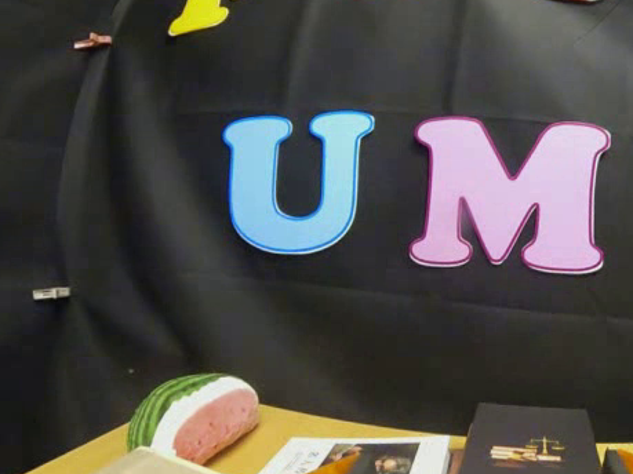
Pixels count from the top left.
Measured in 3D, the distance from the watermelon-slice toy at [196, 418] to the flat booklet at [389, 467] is 32 centimetres.
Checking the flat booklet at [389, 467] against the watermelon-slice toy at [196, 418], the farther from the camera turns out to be the watermelon-slice toy.
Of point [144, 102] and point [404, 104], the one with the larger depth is point [144, 102].
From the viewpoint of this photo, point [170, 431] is 61 centimetres away.
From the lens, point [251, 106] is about 100 centimetres away.
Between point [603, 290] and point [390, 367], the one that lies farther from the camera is point [390, 367].
